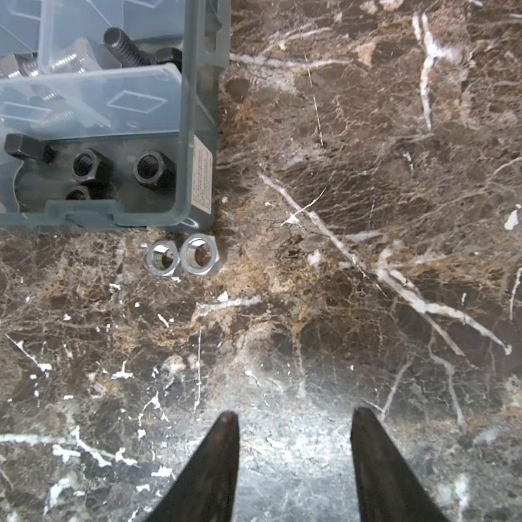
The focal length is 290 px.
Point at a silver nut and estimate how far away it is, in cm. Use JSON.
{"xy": [199, 242], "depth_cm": 17.9}
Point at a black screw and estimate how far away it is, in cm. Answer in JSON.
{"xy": [121, 46], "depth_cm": 16.8}
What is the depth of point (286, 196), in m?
0.184
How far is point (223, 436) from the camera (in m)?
0.079
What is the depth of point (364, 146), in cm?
18.0
